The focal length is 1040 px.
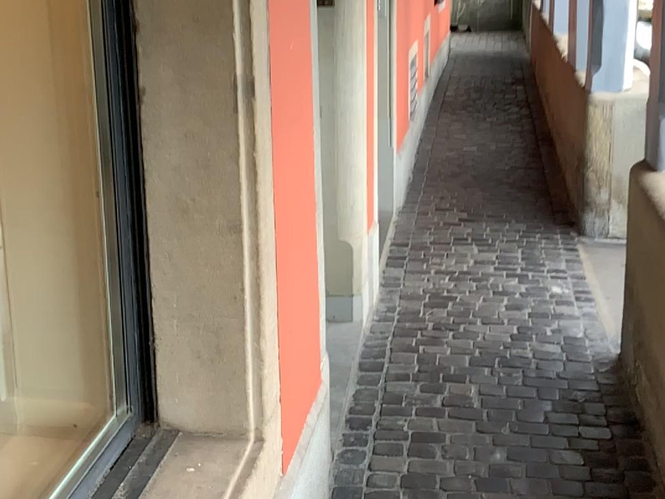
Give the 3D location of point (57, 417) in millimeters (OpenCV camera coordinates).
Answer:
(-573, 350, 2230)

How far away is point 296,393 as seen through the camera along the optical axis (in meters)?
2.42

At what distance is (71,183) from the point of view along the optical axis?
2.05 metres

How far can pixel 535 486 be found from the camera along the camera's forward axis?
2.93 m

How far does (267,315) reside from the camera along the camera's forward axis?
2.05 meters

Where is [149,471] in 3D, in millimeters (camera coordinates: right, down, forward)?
(-332, 404, 1944)

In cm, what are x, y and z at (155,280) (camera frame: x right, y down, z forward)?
(-34, 6, 202)

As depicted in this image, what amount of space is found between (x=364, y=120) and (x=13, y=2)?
230 centimetres

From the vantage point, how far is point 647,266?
125 inches

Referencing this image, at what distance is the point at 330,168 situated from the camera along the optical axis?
11.6ft

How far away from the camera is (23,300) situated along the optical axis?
7.11 feet

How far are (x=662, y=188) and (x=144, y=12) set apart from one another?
75.9 inches

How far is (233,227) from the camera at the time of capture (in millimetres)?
1961

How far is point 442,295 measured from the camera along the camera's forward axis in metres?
4.55
